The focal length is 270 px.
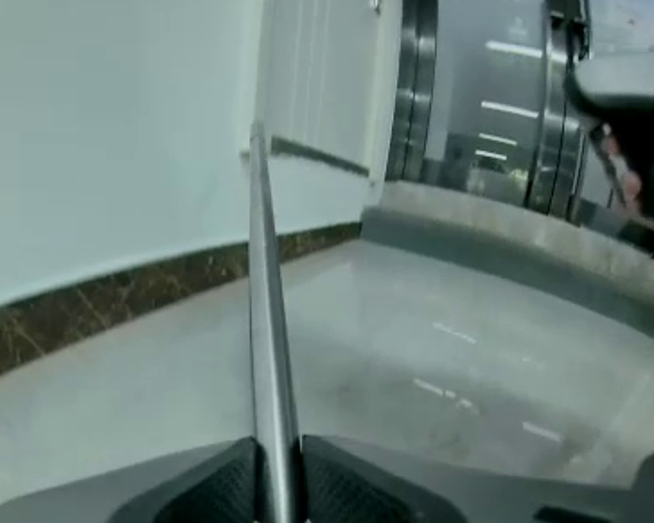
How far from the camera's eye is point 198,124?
43.5 centimetres

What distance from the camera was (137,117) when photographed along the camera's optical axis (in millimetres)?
329

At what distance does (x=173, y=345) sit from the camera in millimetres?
336

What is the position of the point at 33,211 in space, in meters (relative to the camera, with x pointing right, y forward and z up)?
(-0.355, 0.221, 0.080)

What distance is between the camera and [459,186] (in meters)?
1.502

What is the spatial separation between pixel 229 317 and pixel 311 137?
0.632 m

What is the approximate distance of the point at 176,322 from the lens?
0.399 m

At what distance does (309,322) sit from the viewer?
1.506ft

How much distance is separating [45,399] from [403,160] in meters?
1.771

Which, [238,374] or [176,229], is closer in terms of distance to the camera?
[238,374]

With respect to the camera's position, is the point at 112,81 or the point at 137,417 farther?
the point at 112,81

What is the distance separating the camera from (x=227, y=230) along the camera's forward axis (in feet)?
1.849

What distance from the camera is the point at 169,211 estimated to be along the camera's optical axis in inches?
16.60

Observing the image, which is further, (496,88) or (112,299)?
(496,88)

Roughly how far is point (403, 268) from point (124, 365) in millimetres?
861

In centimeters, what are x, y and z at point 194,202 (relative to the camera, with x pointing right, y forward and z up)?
(-24.2, 46.9, 11.7)

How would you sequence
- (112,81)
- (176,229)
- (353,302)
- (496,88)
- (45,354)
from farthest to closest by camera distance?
(496,88), (353,302), (176,229), (112,81), (45,354)

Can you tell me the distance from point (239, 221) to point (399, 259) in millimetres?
684

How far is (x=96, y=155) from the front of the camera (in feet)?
0.937

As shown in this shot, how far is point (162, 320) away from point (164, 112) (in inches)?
13.63

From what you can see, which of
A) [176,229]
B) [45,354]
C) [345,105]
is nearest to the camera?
[45,354]

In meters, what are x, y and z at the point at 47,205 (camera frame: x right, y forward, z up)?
(-0.346, 0.237, 0.087)

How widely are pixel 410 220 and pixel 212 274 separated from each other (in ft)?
3.355
